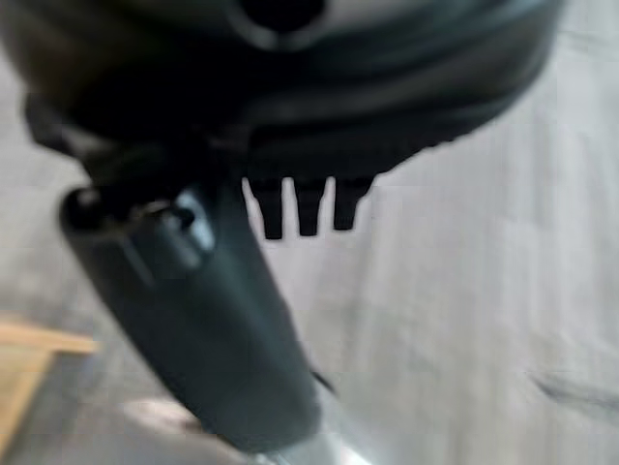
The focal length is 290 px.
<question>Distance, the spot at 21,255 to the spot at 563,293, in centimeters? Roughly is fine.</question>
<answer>About 120 cm.</answer>
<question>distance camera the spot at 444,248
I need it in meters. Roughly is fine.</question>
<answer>About 0.65 m.</answer>
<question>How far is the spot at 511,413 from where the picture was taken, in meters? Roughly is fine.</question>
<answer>About 0.53 m.</answer>
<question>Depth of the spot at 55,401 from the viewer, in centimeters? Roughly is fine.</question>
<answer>About 55 cm.</answer>
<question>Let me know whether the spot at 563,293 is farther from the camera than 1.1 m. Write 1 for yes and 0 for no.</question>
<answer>0</answer>
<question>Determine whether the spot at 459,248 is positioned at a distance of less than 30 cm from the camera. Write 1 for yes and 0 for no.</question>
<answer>0</answer>
